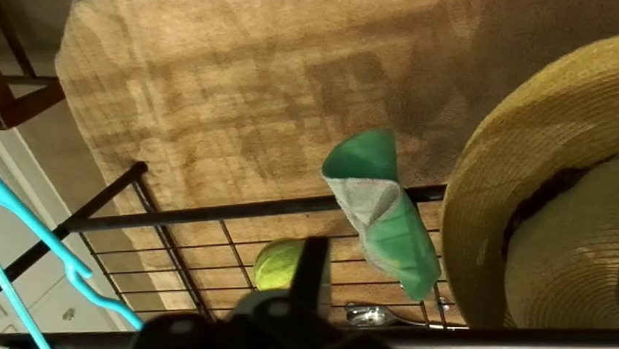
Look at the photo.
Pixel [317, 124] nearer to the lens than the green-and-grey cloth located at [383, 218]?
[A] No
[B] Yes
[A] No
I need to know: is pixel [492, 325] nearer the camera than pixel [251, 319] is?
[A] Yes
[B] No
[B] No
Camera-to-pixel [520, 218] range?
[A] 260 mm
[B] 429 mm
[B] 429 mm
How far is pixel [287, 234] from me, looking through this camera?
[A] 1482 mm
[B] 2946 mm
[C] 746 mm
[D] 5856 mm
[C] 746 mm
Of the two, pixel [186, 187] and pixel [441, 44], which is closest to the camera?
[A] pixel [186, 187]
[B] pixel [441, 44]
[B] pixel [441, 44]
